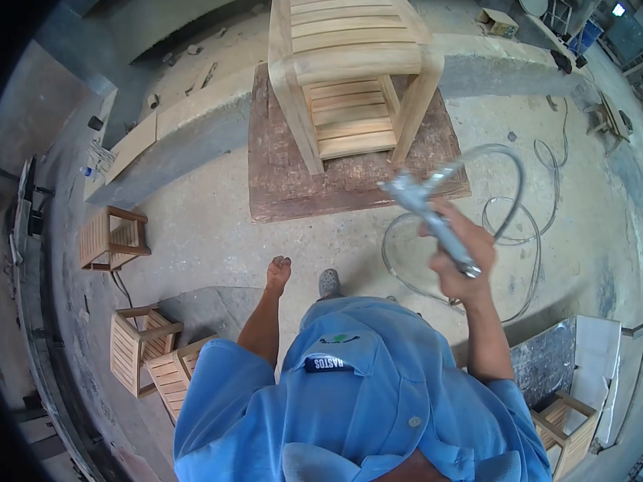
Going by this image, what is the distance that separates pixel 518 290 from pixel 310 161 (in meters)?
1.47

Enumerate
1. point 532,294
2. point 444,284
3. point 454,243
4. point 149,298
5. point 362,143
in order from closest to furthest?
point 454,243, point 444,284, point 362,143, point 532,294, point 149,298

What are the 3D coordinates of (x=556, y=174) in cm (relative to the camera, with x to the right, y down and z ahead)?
(178.3, -54.1, 119.7)

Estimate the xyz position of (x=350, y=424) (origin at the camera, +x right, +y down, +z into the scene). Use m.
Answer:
(0.019, 0.154, 0.165)

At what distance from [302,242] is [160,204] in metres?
1.13

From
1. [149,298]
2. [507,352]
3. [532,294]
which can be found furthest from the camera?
[149,298]

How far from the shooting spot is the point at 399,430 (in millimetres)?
151

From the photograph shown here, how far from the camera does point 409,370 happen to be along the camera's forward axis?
23.9 centimetres

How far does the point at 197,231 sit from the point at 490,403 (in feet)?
5.53

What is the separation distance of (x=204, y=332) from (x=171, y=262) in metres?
0.53

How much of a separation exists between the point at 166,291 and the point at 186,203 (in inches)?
25.31

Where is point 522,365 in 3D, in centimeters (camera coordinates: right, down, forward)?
(108.1, 69.7, 89.0)

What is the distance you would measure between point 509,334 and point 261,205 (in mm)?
1617

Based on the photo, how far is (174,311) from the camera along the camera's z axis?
146.8cm

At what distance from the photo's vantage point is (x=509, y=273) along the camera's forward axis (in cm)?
119.7

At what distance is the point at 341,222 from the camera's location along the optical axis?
4.536 ft

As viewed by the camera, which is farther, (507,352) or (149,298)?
(149,298)

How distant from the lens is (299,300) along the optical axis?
1358 mm

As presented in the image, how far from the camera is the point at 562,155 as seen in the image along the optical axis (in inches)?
47.42

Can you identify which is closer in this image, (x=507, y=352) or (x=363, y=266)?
(x=507, y=352)

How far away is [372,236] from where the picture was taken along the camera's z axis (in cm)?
133.9

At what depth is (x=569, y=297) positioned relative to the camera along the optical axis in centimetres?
107.1

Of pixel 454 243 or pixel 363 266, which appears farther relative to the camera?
pixel 363 266
